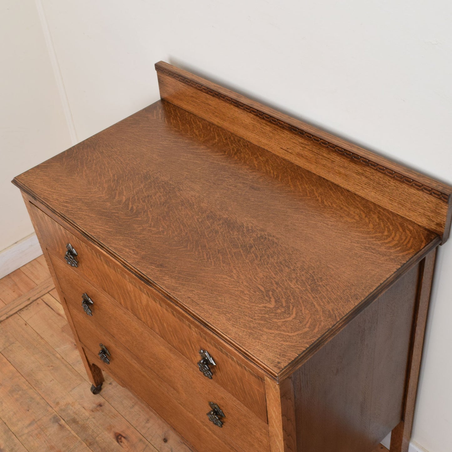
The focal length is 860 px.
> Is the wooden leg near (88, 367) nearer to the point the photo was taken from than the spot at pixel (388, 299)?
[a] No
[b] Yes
[a] No
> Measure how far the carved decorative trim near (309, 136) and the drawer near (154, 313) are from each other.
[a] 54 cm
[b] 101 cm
[a] 54 cm
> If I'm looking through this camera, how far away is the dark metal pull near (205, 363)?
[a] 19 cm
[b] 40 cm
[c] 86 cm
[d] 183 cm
[d] 183 cm
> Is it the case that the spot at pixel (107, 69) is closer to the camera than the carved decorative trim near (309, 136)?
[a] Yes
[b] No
[b] No
